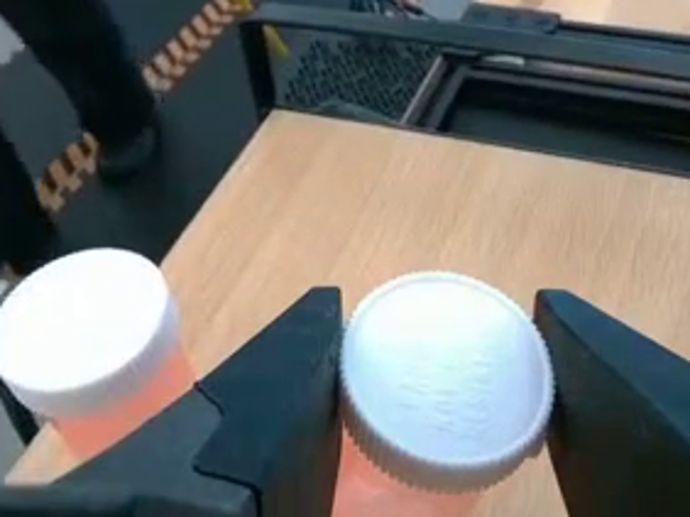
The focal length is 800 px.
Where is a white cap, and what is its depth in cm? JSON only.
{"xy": [446, 371], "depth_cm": 9.6}
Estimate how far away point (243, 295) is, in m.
0.198
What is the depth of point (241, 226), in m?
0.215
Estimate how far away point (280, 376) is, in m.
0.079
